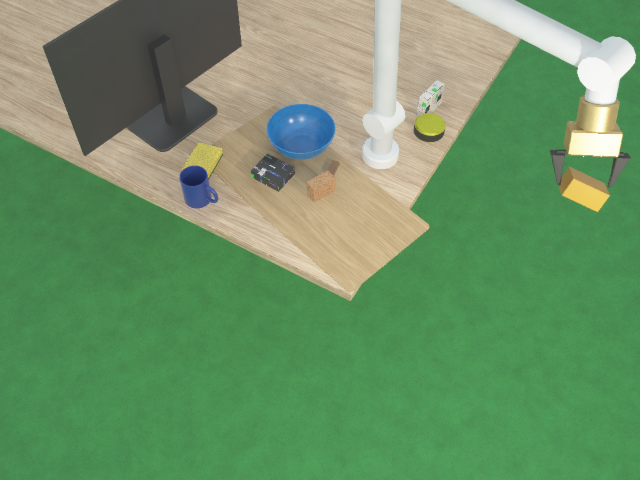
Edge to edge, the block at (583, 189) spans 0.2 ft.
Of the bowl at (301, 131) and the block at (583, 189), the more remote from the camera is the bowl.
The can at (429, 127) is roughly 0.3 ft across.
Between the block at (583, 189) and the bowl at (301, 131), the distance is 2.7 ft.
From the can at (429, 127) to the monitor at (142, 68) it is 2.5 ft.
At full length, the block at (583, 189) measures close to 0.3 ft.
